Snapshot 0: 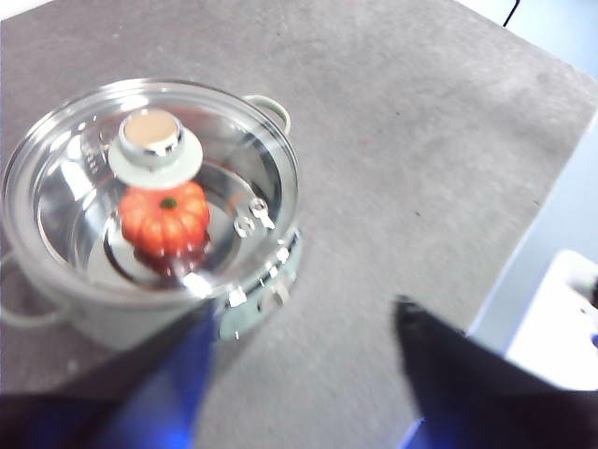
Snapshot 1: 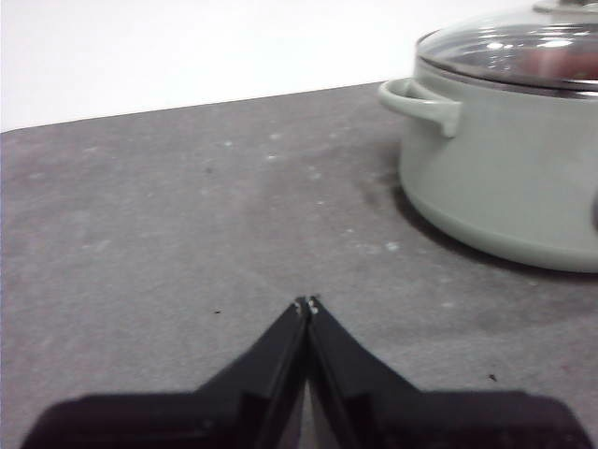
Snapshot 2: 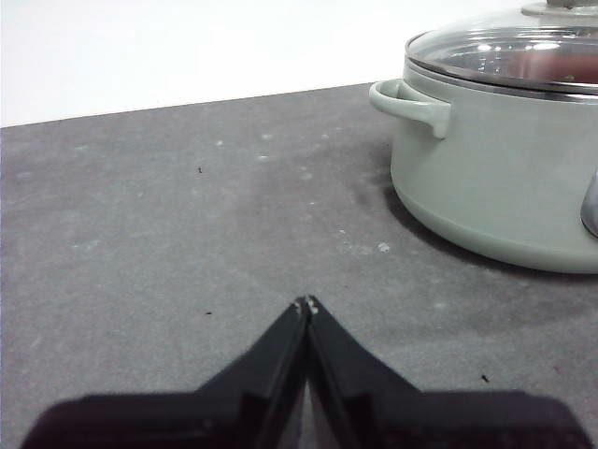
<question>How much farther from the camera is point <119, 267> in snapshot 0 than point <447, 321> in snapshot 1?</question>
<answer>12.4 centimeters</answer>
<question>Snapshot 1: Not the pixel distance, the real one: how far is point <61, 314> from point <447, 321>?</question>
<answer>27.7 centimeters</answer>
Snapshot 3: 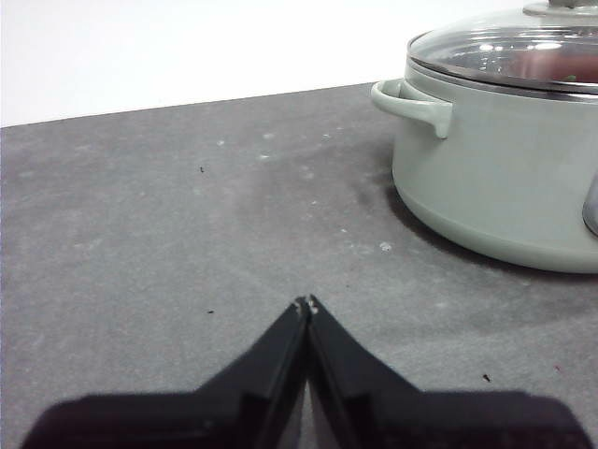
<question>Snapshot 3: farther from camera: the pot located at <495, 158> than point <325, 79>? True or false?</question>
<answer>false</answer>
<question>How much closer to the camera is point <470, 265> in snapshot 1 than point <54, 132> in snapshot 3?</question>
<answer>30.7 centimeters</answer>
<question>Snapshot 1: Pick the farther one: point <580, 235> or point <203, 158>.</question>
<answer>point <203, 158></answer>
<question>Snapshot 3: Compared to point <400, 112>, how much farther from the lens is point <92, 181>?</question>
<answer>19.8 centimeters</answer>
